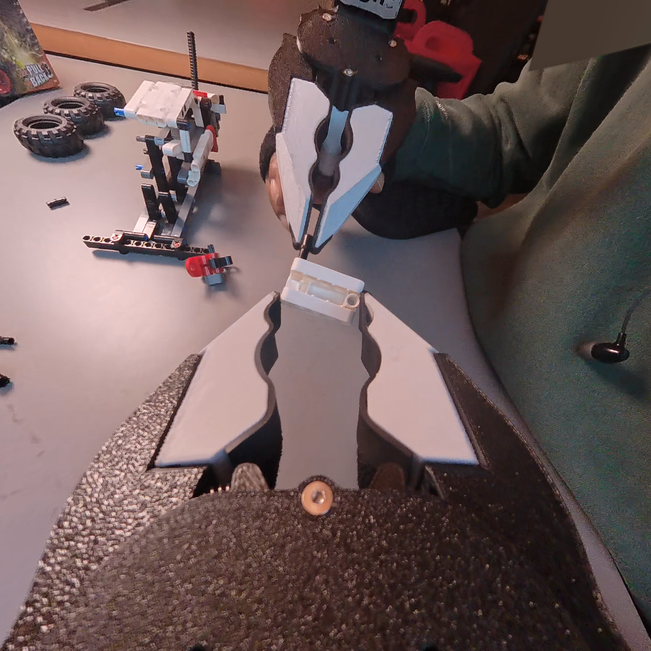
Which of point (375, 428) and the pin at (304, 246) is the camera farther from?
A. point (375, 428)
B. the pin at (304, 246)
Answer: B. the pin at (304, 246)
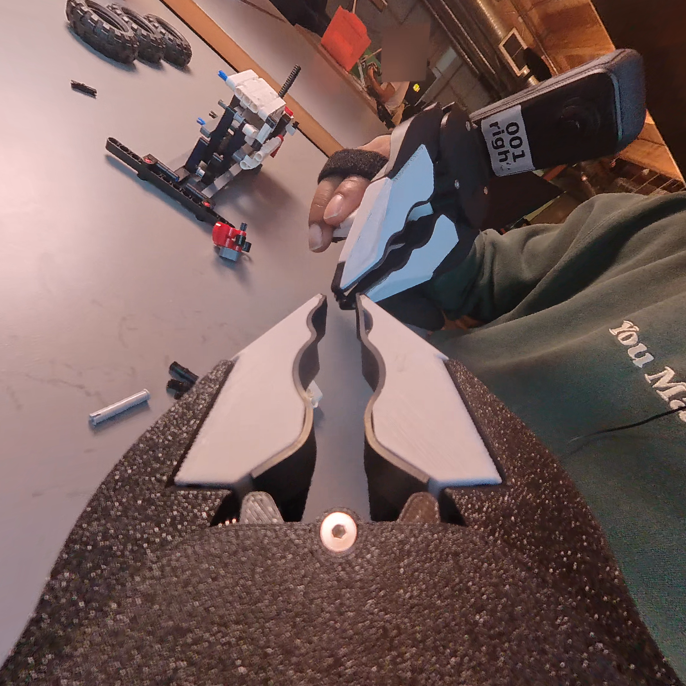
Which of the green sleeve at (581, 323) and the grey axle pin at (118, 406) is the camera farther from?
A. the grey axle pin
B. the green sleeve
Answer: B. the green sleeve
